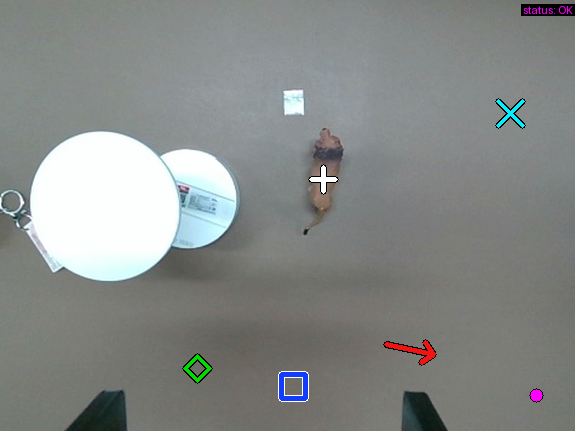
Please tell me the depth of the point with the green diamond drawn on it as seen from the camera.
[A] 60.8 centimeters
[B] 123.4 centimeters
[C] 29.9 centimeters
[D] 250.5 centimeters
[A]
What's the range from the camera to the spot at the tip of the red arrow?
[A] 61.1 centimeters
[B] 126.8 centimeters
[A]
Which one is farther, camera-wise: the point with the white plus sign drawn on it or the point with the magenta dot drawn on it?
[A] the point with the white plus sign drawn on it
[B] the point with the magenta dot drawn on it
[B]
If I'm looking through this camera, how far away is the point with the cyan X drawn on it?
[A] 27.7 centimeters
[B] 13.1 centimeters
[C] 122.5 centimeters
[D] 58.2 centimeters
[D]
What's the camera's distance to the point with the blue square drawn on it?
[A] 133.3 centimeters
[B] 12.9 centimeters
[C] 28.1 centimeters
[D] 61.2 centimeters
[D]
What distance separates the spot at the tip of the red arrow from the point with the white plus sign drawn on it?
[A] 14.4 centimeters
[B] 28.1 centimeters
[B]
